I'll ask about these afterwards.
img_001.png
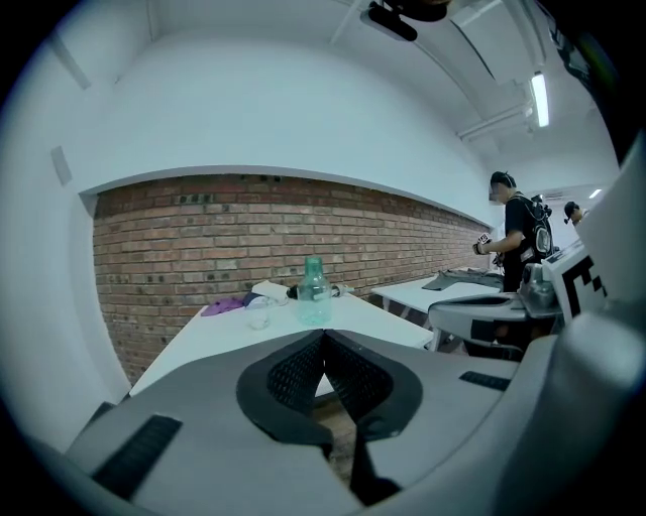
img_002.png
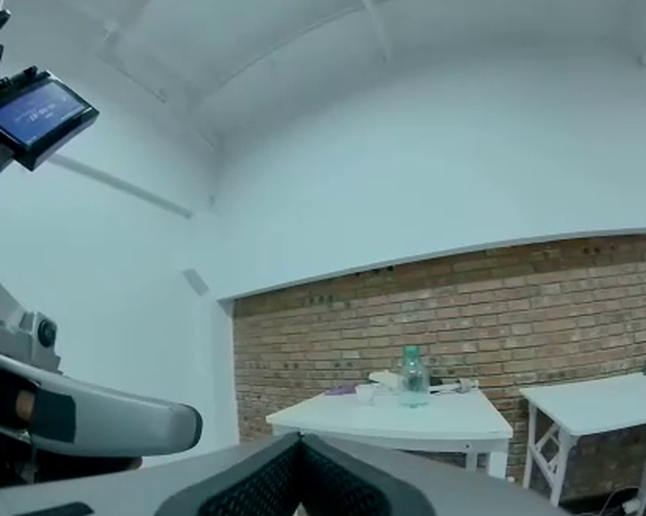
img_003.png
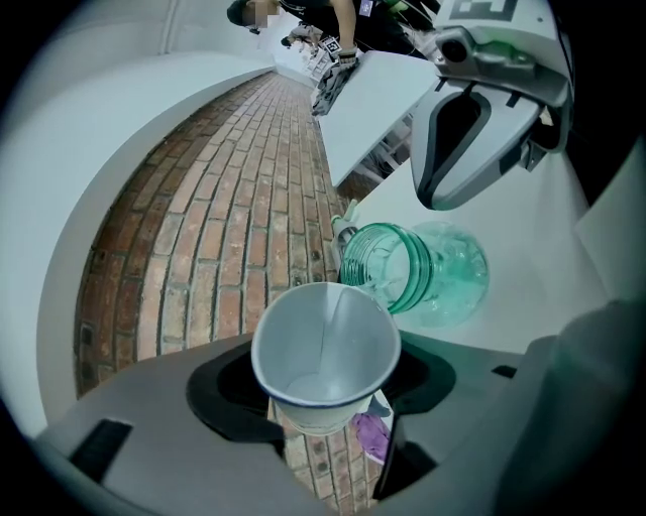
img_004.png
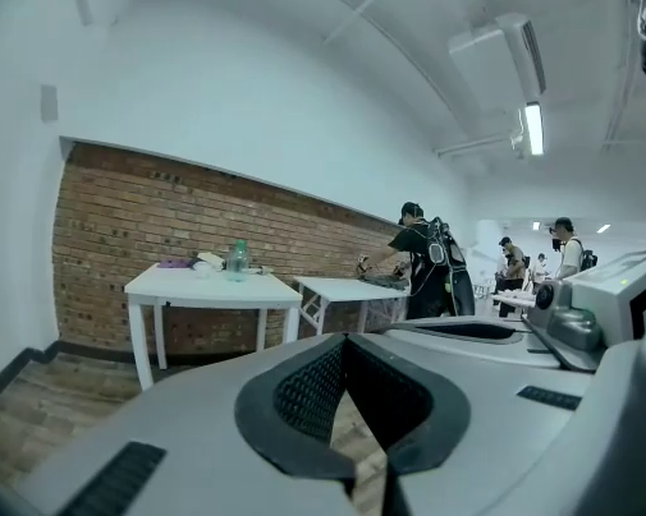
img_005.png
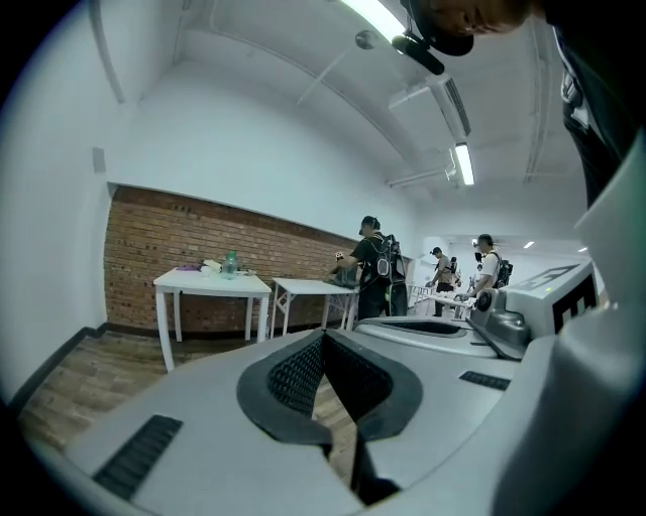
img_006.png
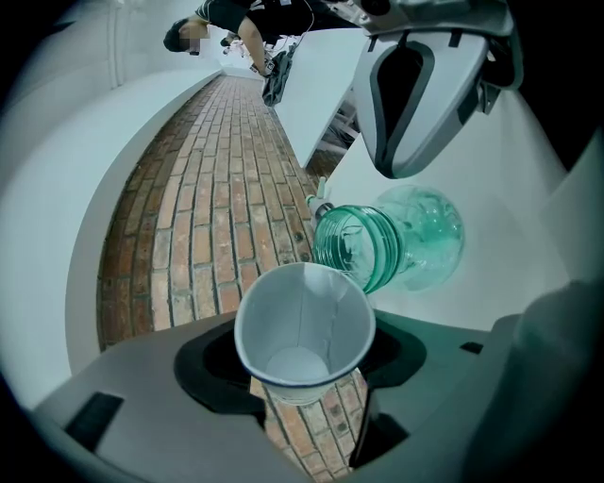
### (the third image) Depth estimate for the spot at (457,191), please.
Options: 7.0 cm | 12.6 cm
7.0 cm

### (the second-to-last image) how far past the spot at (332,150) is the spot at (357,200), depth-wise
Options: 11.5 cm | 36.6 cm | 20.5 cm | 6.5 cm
36.6 cm

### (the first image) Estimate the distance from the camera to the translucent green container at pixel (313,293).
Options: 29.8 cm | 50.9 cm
50.9 cm

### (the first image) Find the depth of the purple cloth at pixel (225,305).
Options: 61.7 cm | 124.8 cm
61.7 cm

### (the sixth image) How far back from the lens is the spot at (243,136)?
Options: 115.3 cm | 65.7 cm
65.7 cm

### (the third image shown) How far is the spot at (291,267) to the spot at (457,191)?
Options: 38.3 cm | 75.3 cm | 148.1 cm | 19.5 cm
38.3 cm

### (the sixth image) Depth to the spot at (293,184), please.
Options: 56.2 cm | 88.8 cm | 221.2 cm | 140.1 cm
56.2 cm

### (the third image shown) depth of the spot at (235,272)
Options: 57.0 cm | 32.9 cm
32.9 cm

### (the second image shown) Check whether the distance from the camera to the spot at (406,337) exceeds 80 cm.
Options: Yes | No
Yes

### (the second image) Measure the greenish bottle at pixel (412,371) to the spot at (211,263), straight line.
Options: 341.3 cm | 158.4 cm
158.4 cm

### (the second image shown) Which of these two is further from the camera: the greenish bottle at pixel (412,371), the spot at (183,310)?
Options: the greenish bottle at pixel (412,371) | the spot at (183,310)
the spot at (183,310)

